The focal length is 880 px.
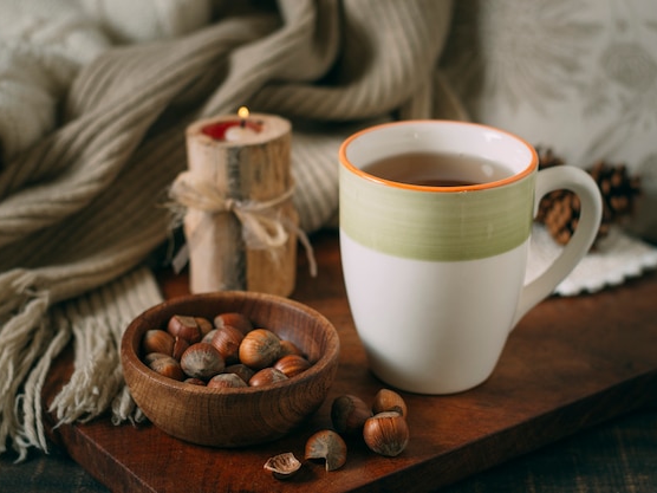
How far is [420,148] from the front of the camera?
645mm

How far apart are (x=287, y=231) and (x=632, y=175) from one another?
36 cm

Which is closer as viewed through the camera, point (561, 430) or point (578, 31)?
point (561, 430)

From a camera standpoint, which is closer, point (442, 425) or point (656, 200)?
point (442, 425)

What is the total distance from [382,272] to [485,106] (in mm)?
425

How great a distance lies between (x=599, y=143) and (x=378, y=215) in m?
0.40

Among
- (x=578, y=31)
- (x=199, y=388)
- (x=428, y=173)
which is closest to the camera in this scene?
(x=199, y=388)

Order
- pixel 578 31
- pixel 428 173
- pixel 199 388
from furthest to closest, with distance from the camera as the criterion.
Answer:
pixel 578 31, pixel 428 173, pixel 199 388

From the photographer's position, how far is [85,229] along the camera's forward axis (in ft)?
2.59

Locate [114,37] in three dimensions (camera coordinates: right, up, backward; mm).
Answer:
(-224, 218, -918)

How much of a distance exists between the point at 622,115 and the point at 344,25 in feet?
0.96

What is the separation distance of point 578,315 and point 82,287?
1.36 ft

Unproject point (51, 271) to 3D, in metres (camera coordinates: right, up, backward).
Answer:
(-0.23, -0.02, -0.72)

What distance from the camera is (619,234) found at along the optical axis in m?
0.84

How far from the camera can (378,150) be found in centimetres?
63

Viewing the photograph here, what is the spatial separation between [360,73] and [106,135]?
11.0 inches

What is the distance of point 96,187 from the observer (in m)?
0.77

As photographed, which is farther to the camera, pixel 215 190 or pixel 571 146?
pixel 571 146

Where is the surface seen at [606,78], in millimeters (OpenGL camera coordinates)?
(269, 162, -845)

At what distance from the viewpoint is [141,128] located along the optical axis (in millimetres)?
798

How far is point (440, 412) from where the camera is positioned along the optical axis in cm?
59

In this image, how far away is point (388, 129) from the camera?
633 mm

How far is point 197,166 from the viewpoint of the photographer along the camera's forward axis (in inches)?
27.6
